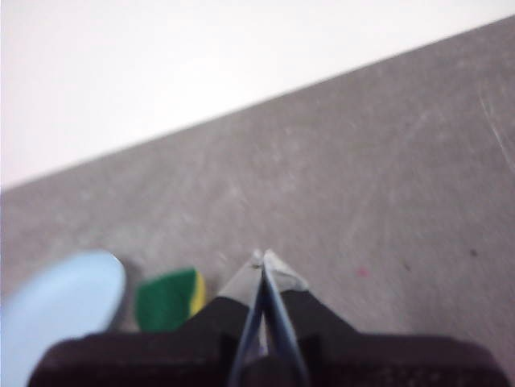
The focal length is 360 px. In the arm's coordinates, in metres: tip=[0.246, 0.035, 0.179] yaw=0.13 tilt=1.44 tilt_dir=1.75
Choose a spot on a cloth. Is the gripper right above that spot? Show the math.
Cloth: pixel (168, 298)
Where the gripper would land: below the picture
Gap right in the picture ≈ -0.135 m
Gap up in the picture ≈ 0.140 m
Picture right, in the arm's axes = (cos(yaw), sin(yaw)) = (cos(0.13), sin(0.13)) = (0.992, 0.130)
Picture up, in the arm's axes = (-sin(yaw), cos(yaw)) = (-0.130, 0.992)
Move = gap right × picture right + gap up × picture up = -0.135 × (0.992, 0.130) + 0.140 × (-0.130, 0.992) = (-0.152, 0.121) m
Goal = tip + move = (0.246, 0.035) + (-0.152, 0.121) = (0.094, 0.156) m
Length of the move = √((-0.152)² + 0.121²) = 0.194 m
Lined up (within 0.02 m)? 0.194 ≥ 0.02, so no
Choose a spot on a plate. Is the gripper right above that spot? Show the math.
Plate: pixel (61, 310)
Where the gripper would land: below the picture
Gap right in the picture ≈ -0.305 m
Gap up in the picture ≈ 0.202 m
Picture right, in the arm's axes = (cos(yaw), sin(yaw)) = (cos(0.13), sin(0.13)) = (0.992, 0.130)
Picture up, in the arm's axes = (-sin(yaw), cos(yaw)) = (-0.130, 0.992)
Move = gap right × picture right + gap up × picture up = -0.305 × (0.992, 0.130) + 0.202 × (-0.130, 0.992) = (-0.329, 0.161) m
Goal = tip + move = (0.246, 0.035) + (-0.329, 0.161) = (-0.083, 0.196) m
Length of the move = √((-0.329)² + 0.161²) = 0.366 m
Lined up (within 0.02 m)? 0.366 ≥ 0.02, so no
